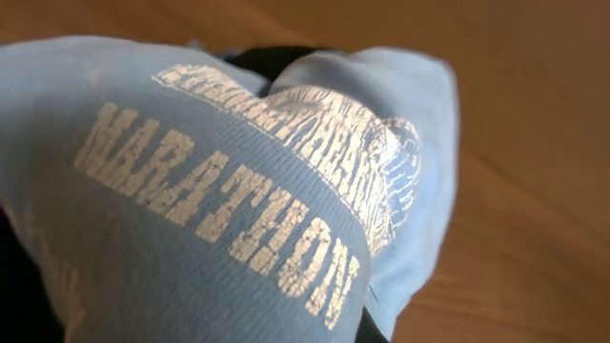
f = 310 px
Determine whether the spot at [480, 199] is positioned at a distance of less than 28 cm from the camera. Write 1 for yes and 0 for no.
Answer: 0
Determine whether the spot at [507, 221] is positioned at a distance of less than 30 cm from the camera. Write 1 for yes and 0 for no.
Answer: 0
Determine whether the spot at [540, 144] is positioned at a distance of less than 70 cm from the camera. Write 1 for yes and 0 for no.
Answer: 1
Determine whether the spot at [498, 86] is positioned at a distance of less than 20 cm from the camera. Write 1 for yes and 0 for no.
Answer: 0
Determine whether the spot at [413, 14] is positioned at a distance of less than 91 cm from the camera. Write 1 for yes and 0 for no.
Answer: 1
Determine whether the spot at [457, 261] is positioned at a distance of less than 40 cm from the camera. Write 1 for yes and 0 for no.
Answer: 0
